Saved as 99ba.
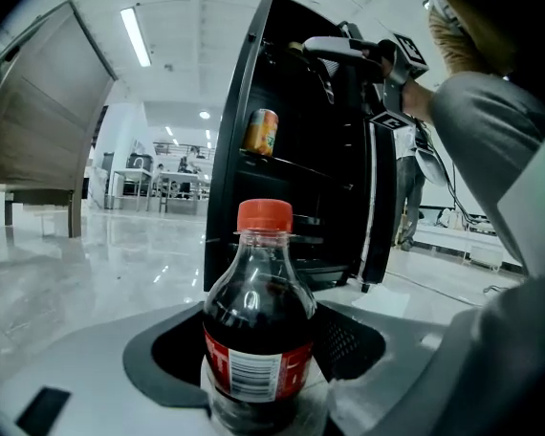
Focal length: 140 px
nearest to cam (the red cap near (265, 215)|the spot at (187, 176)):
red cap near (265, 215)
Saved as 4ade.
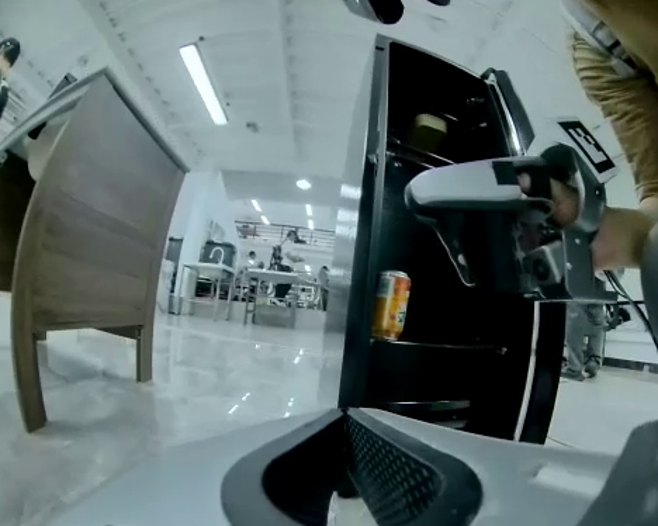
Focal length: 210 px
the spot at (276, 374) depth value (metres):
0.819
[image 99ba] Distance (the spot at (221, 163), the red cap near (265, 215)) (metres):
0.143
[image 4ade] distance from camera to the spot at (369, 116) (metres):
0.339
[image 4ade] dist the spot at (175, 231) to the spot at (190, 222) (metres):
0.628
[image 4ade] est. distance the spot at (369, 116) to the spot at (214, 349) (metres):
1.318
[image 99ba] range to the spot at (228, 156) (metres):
0.194
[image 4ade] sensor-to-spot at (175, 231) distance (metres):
3.560
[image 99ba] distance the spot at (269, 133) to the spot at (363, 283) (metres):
0.389
